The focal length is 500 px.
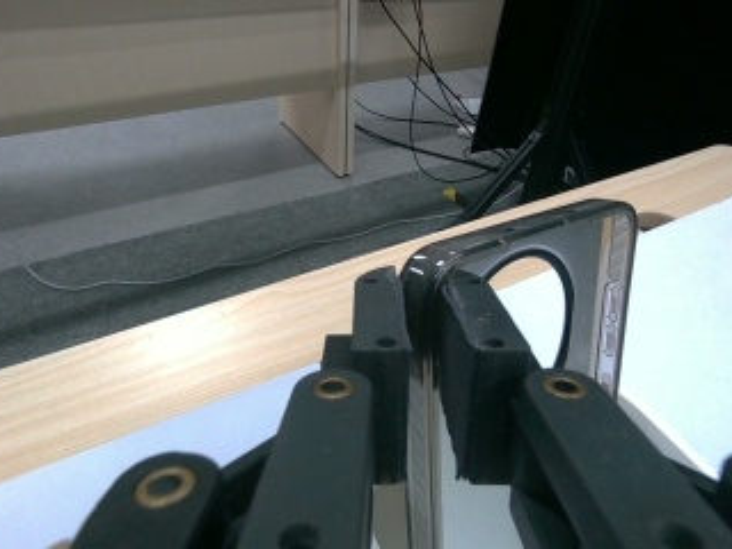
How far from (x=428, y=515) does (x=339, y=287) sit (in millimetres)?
273

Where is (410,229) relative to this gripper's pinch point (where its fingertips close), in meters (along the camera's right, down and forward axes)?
(0.129, -0.149, 1.458)

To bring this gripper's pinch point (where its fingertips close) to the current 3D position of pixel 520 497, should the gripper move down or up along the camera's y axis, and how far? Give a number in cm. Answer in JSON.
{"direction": "down", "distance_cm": 2.5}

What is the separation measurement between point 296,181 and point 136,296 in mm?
704

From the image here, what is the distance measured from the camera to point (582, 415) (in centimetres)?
6.3

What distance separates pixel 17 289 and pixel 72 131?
0.982m

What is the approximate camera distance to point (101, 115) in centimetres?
133.0

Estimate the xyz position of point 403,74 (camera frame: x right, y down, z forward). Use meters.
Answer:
(0.125, -0.659, 1.630)

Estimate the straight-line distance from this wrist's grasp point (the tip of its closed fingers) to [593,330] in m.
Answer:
0.057

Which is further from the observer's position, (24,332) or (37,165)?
(37,165)

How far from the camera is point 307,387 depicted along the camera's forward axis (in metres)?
0.071

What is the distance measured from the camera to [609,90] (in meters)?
1.292

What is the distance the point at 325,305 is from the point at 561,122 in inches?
49.52

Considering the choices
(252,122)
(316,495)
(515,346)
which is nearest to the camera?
(316,495)

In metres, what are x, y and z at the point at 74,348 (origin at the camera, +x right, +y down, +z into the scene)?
(-0.185, 0.047, 0.317)

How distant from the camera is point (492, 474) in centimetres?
8.0

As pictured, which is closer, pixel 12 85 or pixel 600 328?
pixel 600 328

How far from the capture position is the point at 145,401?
28.8 centimetres

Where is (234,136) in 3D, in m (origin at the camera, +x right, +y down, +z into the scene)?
(-0.539, -0.569, 2.049)

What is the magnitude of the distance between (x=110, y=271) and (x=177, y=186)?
46.3cm

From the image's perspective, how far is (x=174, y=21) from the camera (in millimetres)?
1264

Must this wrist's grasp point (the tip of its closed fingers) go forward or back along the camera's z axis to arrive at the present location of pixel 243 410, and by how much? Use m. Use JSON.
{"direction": "forward", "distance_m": 0.147}

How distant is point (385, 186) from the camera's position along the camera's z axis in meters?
1.768

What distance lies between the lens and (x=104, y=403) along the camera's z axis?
286mm

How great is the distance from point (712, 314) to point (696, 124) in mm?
1031

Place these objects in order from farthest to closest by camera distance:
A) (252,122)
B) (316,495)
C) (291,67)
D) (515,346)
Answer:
(252,122) > (291,67) > (515,346) > (316,495)

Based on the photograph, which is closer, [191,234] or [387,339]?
[387,339]
